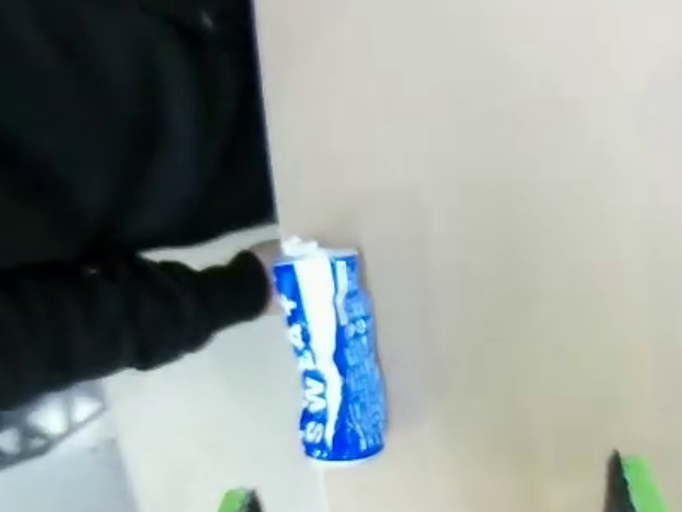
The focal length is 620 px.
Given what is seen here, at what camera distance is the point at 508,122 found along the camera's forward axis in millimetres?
340

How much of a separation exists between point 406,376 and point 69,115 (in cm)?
25.9

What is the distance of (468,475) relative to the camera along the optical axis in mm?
369

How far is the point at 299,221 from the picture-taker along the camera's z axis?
1.286ft

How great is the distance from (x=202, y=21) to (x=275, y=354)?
42.41 inches

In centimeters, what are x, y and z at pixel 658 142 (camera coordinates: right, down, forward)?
(17.5, -6.7, 31.0)

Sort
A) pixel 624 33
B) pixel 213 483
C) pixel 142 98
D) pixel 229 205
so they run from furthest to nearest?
1. pixel 213 483
2. pixel 229 205
3. pixel 142 98
4. pixel 624 33

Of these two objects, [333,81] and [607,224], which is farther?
[333,81]

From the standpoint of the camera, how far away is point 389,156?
367 millimetres

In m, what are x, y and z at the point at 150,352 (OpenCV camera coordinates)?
(-0.148, 0.071, 0.459)

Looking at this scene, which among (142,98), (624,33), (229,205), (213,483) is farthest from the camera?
(213,483)

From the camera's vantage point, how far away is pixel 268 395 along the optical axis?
4.634 ft

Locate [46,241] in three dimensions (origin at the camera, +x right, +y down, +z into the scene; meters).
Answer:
(-0.188, -0.013, 0.365)

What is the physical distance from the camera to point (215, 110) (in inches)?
16.70

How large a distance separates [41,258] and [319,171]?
189 mm

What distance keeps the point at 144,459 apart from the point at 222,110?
55.97 inches

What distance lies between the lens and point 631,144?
31.5 centimetres

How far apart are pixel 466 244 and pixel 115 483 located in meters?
1.640

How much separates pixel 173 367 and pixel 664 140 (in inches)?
54.97

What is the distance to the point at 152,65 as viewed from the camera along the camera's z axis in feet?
1.211

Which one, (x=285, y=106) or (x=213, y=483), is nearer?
(x=285, y=106)

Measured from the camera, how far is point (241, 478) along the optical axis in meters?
1.471
